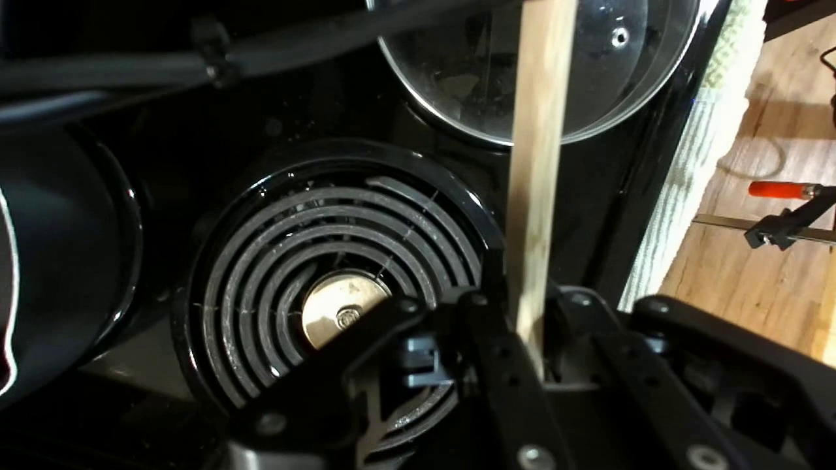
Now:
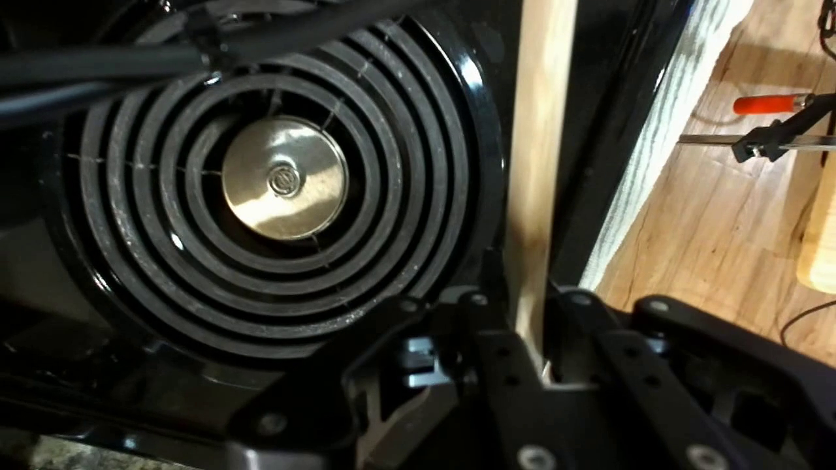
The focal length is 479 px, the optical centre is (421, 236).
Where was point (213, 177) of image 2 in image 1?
[296, 316]
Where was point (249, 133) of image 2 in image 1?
[322, 284]
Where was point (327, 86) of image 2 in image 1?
[380, 248]
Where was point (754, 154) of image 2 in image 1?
[764, 242]
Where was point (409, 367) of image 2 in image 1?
on the gripper
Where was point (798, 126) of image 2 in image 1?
[805, 218]
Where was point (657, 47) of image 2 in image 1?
[641, 203]
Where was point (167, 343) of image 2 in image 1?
hidden
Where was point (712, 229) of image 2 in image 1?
[754, 282]
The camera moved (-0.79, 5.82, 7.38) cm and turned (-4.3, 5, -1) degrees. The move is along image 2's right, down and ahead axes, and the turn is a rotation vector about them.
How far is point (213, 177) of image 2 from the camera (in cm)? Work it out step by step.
Match in image 1: (296, 316)
Lens distortion: small
With the camera's turn undone = (296, 316) rotated by (4.3, -5, 1) degrees = (251, 278)
Shift in y = 278 - 177 = 101 px
Pixels from centre = 278 - 236 = 42 px
Depth = (focal length * move down - pixels from centre * move ahead) / shift = (479 * 5.82 - 42 * 7.38) / 101 = (2787.78 - 309.96) / 101 = 2477.82 / 101 = 24.5 cm
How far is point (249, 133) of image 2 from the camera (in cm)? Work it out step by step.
Match in image 1: (322, 284)
Lens distortion: small
With the camera's turn undone = (322, 284) rotated by (4.3, -5, 1) degrees = (278, 246)
Shift in y = 246 - 133 = 113 px
Pixels from centre = 246 - 236 = 10 px
Depth = (focal length * move down - pixels from centre * move ahead) / shift = (479 * 5.82 - 10 * 7.38) / 113 = (2787.78 - 73.8) / 113 = 2713.98 / 113 = 24.0 cm
